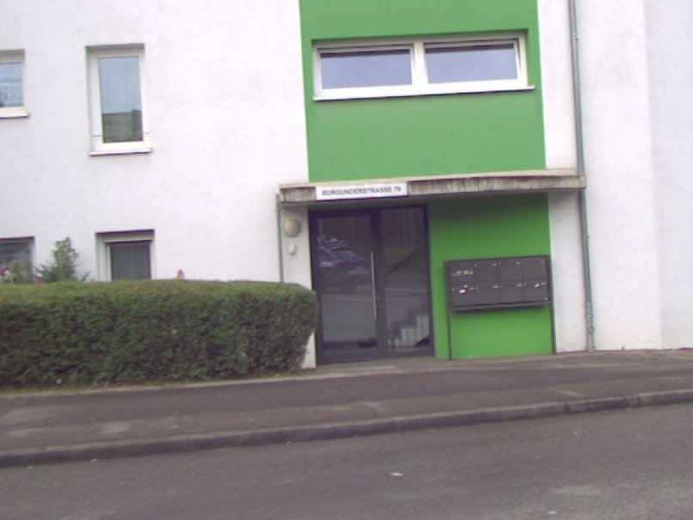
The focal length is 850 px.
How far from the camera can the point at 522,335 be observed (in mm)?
13302

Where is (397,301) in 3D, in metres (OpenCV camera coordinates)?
(0.94, 0.73, 15.84)

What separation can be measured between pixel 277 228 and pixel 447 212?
8.68ft

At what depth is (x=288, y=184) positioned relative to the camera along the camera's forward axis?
38.8ft

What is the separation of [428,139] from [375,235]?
1645 millimetres

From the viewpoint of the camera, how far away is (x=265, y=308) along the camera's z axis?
10447 millimetres

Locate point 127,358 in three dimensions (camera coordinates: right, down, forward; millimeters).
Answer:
(-2595, 1119, 10004)

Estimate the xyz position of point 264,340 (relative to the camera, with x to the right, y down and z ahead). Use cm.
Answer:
(-102, 96, 1053)

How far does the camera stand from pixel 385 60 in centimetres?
1573

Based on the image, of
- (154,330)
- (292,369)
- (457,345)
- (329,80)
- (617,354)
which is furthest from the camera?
(329,80)

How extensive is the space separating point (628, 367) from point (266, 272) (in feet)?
17.5

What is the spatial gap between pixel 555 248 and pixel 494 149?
1.75m

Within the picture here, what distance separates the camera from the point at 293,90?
13.0 m

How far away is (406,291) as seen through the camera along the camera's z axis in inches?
574

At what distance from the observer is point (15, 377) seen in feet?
32.2

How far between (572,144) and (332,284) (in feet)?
16.3

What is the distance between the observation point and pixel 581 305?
13378 millimetres

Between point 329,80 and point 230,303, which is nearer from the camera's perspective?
point 230,303

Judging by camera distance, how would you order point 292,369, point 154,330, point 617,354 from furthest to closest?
1. point 617,354
2. point 292,369
3. point 154,330

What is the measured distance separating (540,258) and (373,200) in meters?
2.68

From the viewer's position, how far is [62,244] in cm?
1236

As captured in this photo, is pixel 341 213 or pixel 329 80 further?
pixel 329 80

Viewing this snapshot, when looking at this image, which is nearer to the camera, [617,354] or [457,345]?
[617,354]
